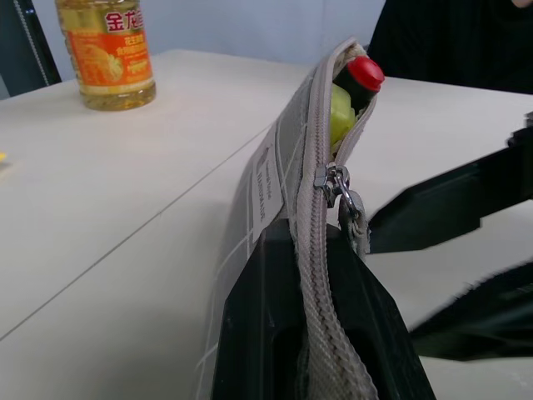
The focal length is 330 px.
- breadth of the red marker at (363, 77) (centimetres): 1.6
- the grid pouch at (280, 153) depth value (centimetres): 12.1
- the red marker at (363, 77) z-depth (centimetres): 12.9
